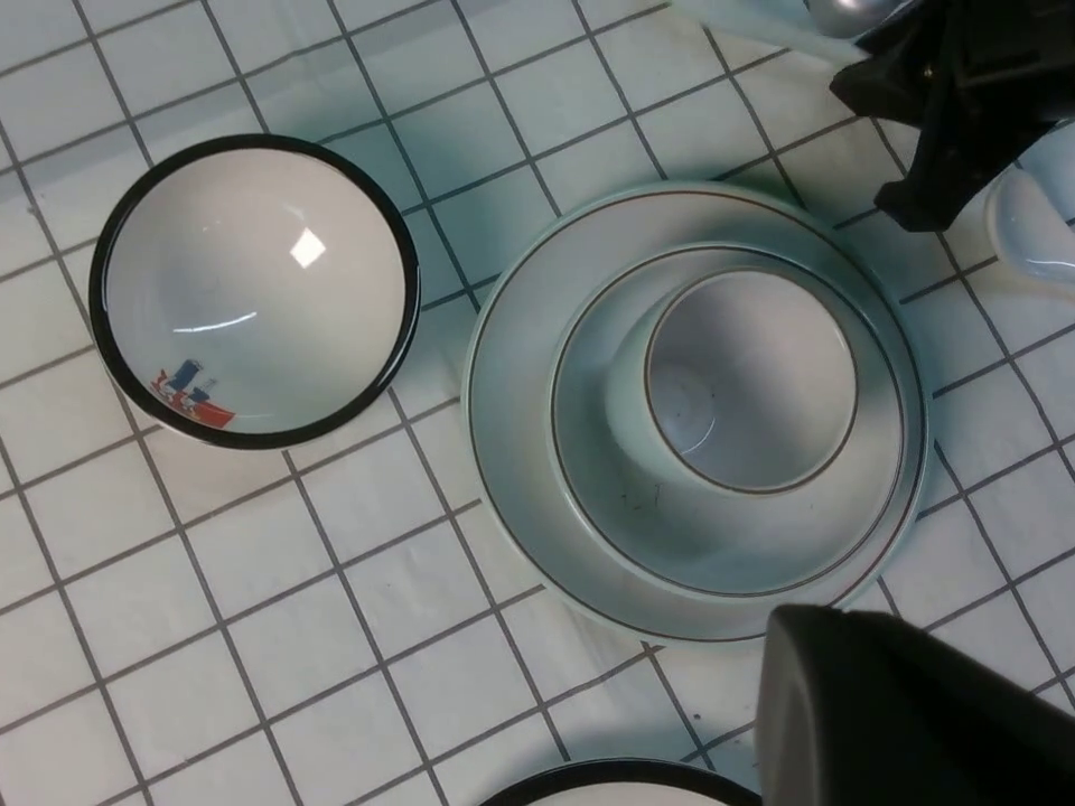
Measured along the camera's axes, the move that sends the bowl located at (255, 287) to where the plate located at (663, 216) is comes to 0.157 m right, 0.030 m up and 0.021 m forward.
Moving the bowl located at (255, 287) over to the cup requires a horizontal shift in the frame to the right.
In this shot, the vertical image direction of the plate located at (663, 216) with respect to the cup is up.
